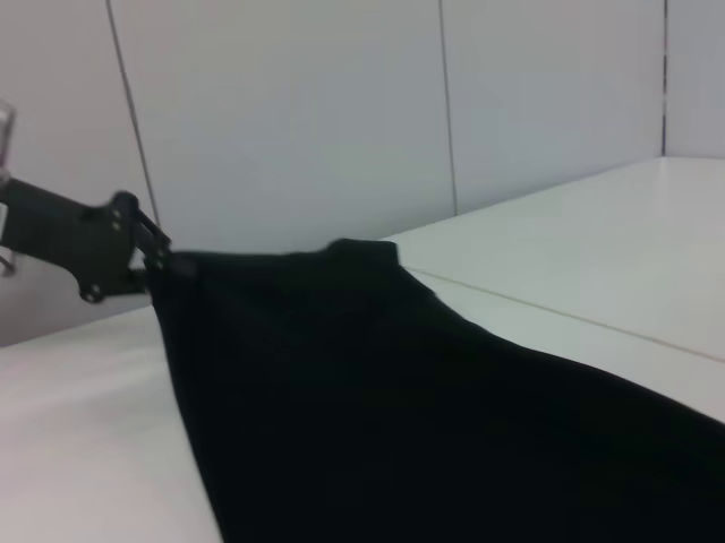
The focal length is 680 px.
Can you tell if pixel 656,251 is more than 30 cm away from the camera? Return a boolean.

true

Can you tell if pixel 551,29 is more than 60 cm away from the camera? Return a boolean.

true

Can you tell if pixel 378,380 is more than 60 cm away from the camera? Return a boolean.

false

